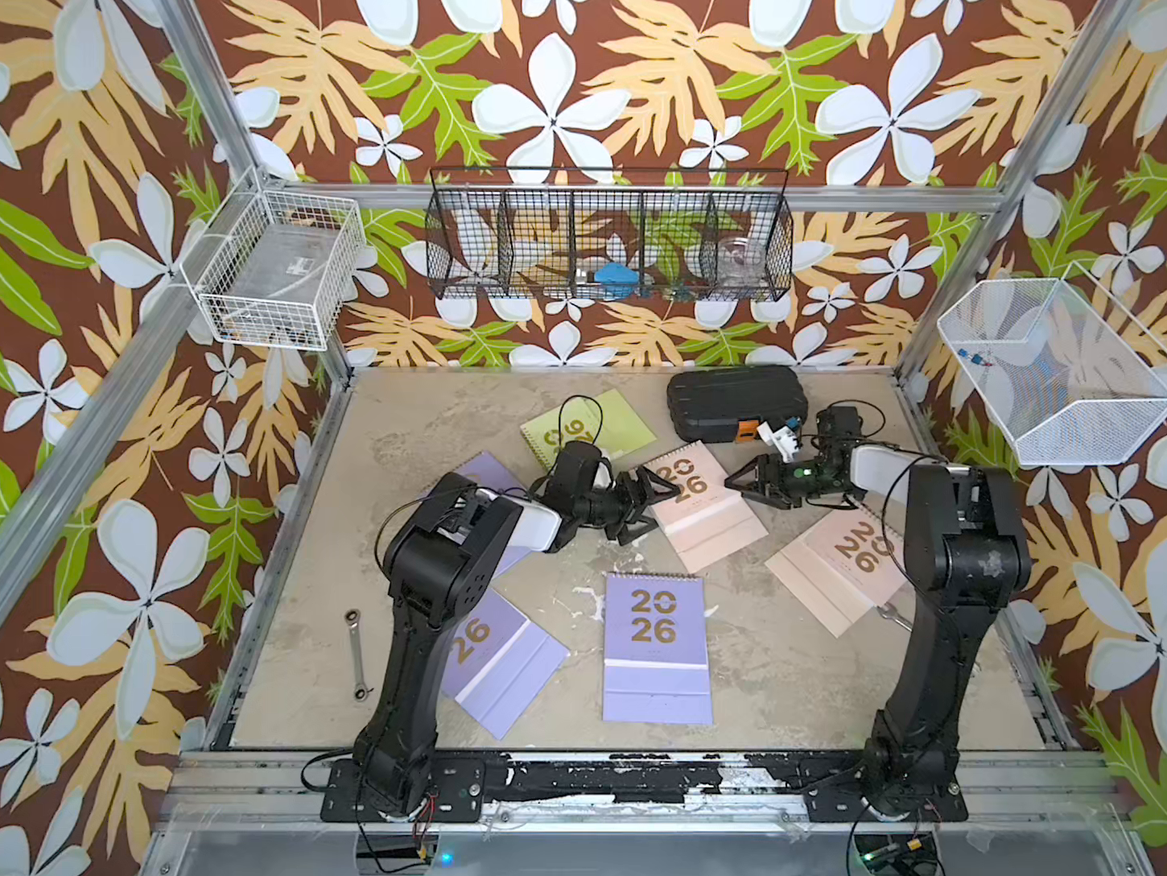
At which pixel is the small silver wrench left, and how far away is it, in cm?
(352, 616), 90.2 cm
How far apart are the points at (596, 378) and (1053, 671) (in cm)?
89.8
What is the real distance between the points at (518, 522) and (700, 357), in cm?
75.5
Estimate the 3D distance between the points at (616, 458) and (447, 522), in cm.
49.7
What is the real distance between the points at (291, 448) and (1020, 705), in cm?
124.2
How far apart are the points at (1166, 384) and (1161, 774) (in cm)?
45.9
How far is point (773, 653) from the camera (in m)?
0.877
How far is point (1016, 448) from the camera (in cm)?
73.1
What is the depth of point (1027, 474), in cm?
90.8
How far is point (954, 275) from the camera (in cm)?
106.5
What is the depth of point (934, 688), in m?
0.619
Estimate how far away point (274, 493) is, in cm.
102.0
